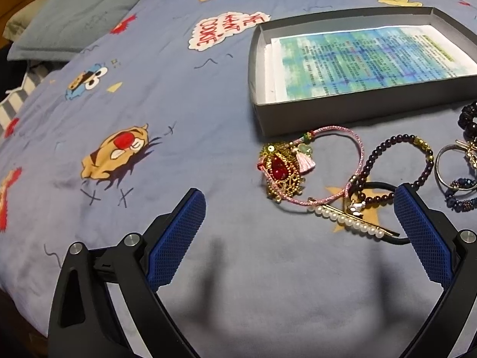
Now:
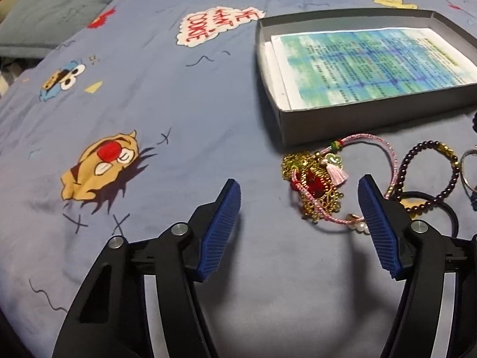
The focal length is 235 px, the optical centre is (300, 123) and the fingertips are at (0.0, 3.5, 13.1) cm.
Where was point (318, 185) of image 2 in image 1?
[283, 170]
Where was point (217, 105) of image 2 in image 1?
[215, 102]
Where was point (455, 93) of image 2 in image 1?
[441, 87]
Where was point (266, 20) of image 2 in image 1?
[266, 24]
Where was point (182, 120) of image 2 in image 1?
[185, 115]
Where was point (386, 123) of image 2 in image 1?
[364, 117]
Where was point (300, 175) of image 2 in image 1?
[266, 160]
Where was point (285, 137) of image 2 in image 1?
[264, 128]
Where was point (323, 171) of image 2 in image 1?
[292, 158]
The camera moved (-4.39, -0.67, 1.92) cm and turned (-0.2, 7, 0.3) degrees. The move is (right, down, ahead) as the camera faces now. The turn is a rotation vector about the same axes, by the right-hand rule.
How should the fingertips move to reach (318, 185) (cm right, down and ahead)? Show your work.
Same point in image 1: (283, 170)
Lens distortion: small
With the camera's turn undone = (283, 170) rotated by (0.2, -7, -0.3) degrees = (254, 170)
Parallax in x = 254 - 318 = -64 px
Pixels from centre = 254 - 300 = -46 px
Depth = (focal length × move right - pixels from centre × move ahead) / parallax = (235 × (-4.39) - (-46) × 1.92) / (-64) = (-1031.65 - (-88.32)) / (-64) = -943.33 / (-64) = 14.7 cm
Right of the camera = (x - centre x) × depth / focal length = (318 - 300) × 14.7 / 235 = 1.1 cm
Down from the camera = (y - centre y) × depth / focal length = (185 - 123) × 14.7 / 235 = 3.9 cm
Offset = (right, down, depth) - fingertips = (1.1, 3.9, 14.7) - (0.0, 3.5, 13.1) = (1.1, 0.4, 1.6) cm
If I closed now, would that point be between the fingertips? maybe
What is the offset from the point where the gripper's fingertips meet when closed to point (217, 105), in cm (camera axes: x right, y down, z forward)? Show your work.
Same point in image 1: (215, 102)
Lens distortion: small
With the camera's turn undone = (215, 102) rotated by (0.2, -7, -0.3) degrees = (181, 101)
Parallax in x = 181 - 217 = -36 px
Pixels from centre = 181 - 300 = -119 px
Depth = (focal length × move right - pixels from centre × move ahead) / parallax = (235 × (-4.39) - (-119) × 1.92) / (-36) = (-1031.65 - (-228.48)) / (-36) = -803.17 / (-36) = 22.3 cm
Right of the camera ≈ -8.2 cm
Down from the camera ≈ -1.8 cm
Offset = (right, down, depth) - fingertips = (-8.2, -1.8, 22.3) - (0.0, 3.5, 13.1) = (-8.2, -5.3, 9.2) cm
If I closed now, would that point be between the fingertips? no
